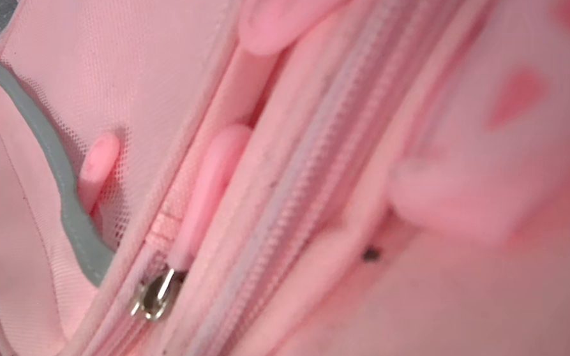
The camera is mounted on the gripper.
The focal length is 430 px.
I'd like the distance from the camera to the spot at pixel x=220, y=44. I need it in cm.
9.1cm from the camera.
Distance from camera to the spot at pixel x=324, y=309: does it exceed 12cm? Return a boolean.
False
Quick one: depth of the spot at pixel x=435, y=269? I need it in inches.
Looks like 2.6in.
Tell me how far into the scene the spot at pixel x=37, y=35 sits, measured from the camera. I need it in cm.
16.0cm from the camera.
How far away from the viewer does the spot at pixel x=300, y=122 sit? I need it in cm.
About 7.3cm.
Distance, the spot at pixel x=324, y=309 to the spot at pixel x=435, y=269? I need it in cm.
Best guess: 1.7cm.
